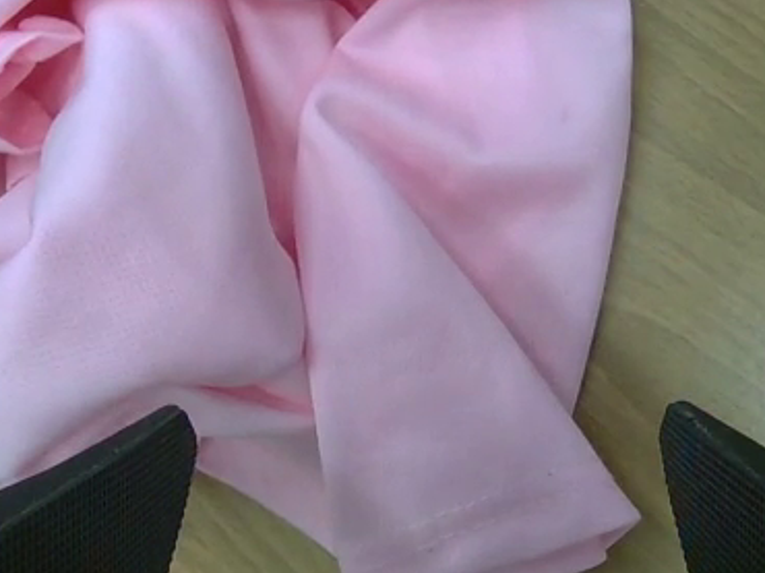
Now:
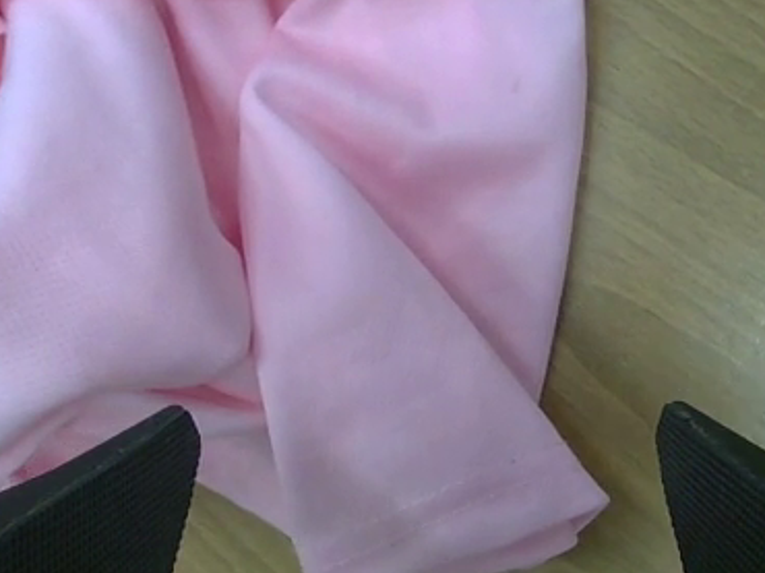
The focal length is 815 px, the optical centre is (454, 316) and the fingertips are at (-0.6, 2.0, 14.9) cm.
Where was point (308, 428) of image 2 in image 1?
[354, 432]
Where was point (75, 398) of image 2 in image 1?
[139, 389]
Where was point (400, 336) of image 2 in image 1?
[446, 347]
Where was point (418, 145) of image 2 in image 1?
[468, 167]
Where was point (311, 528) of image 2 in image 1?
[352, 530]
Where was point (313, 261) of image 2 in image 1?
[366, 272]
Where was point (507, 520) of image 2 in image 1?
[540, 532]
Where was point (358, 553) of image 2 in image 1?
[396, 557]
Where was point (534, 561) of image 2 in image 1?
out of view
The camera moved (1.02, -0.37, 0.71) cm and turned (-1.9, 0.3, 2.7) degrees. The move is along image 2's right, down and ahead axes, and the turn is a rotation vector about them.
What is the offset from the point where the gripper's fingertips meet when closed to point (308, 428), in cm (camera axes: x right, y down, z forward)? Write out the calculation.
Match in image 1: (354, 432)
Lens distortion: small
Without the rotation = (354, 432) rotated by (1.9, -0.3, -2.7) degrees = (355, 409)
Disparity in x = 355 - 308 = 47 px
Pixels from centre = 355 - 454 = -99 px
Depth = (focal length · move right - pixels from centre · move ahead) / disparity = (815 · 1.02 - (-99) · 0.71) / 47 = (831.3 - (-70.29)) / 47 = 901.59 / 47 = 19.2 cm
Right of the camera = (x - centre x) · depth / focal length = (308 - 454) · 19.2 / 815 = -3.4 cm
Down from the camera = (y - centre y) · depth / focal length = (428 - 316) · 19.2 / 815 = 2.6 cm
Offset = (right, down, depth) - fingertips = (-3.4, 2.6, 19.2) - (-0.6, 2.0, 14.9) = (-2.8, 0.6, 4.3) cm
Between the fingers? no
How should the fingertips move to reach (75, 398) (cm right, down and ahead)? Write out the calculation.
Match in image 1: (139, 389)
Lens distortion: small
Without the rotation = (139, 389) rotated by (1.9, -0.3, -2.7) degrees = (138, 377)
Disparity in x = 138 - 75 = 63 px
Pixels from centre = 138 - 454 = -316 px
Depth = (focal length · move right - pixels from centre · move ahead) / disparity = (815 · 1.02 - (-316) · 0.71) / 63 = (831.3 - (-224.36)) / 63 = 1055.66 / 63 = 16.8 cm
Right of the camera = (x - centre x) · depth / focal length = (75 - 454) · 16.8 / 815 = -7.8 cm
Down from the camera = (y - centre y) · depth / focal length = (398 - 316) · 16.8 / 815 = 1.7 cm
Offset = (right, down, depth) - fingertips = (-7.8, 1.7, 16.8) - (-0.6, 2.0, 14.9) = (-7.2, -0.3, 1.9) cm
Between the fingers? no
